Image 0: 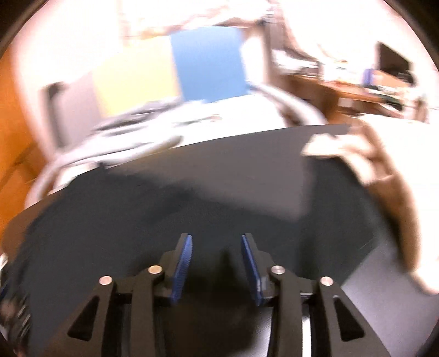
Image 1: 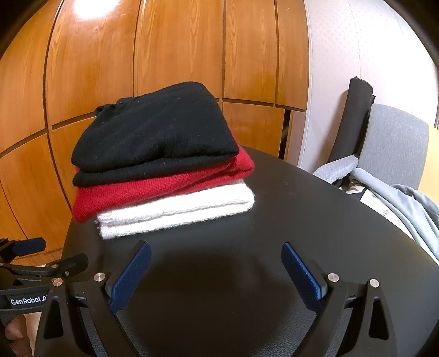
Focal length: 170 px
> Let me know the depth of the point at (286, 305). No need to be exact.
approx. 5 inches
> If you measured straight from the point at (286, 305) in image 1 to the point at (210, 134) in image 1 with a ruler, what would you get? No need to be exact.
approx. 8 inches
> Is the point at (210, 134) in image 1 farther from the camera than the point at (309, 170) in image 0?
nope
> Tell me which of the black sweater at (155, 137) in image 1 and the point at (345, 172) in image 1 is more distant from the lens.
the point at (345, 172) in image 1
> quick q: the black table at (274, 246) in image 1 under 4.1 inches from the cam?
nope
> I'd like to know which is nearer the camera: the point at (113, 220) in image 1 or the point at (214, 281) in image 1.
the point at (214, 281) in image 1
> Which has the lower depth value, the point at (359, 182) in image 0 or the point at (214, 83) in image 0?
the point at (359, 182) in image 0
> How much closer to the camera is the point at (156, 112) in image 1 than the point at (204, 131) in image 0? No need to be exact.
14 inches
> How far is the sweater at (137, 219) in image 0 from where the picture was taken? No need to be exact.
approx. 9 inches
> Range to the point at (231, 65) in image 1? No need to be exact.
approx. 25 inches
